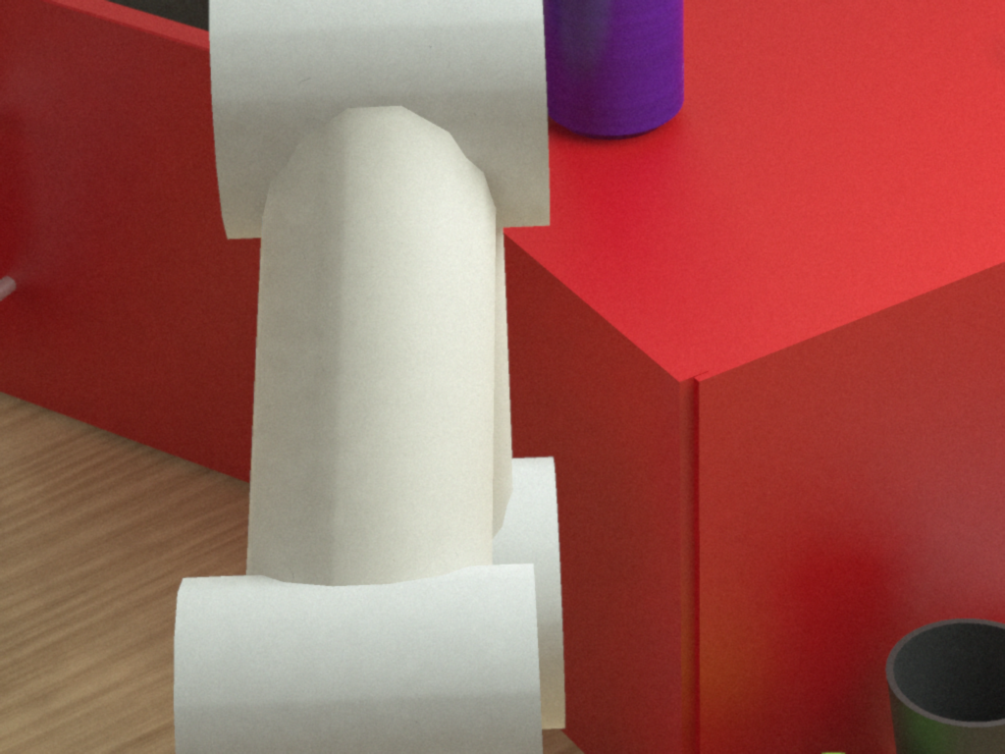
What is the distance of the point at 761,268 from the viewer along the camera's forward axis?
1.504 meters

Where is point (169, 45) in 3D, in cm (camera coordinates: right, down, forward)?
(-14.9, -14.8, 167.4)

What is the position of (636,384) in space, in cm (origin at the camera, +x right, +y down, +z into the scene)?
(5.3, 0.3, 147.2)

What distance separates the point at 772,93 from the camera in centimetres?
161.5

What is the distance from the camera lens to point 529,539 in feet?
4.659

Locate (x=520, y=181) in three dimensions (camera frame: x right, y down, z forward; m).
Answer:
(0.006, -0.068, 1.297)

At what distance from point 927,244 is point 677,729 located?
0.736 ft

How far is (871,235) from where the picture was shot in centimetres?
152.1

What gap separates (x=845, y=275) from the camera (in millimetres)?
1498

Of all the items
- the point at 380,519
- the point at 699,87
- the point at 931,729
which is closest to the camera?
the point at 380,519

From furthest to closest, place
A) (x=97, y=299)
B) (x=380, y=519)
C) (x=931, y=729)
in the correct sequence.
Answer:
1. (x=97, y=299)
2. (x=931, y=729)
3. (x=380, y=519)

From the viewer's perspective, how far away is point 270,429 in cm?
124.3

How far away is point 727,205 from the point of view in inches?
60.74

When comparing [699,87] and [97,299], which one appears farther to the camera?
[97,299]

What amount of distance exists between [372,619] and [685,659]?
0.358m

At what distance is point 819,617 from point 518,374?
160 millimetres

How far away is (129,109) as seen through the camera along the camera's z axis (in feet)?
5.611

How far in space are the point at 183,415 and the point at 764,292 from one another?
40.7cm

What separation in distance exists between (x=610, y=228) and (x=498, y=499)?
16.6 centimetres

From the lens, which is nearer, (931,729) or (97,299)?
(931,729)

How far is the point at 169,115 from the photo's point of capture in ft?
5.569

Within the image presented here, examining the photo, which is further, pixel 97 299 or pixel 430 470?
pixel 97 299

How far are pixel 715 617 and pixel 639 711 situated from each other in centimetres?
7.8
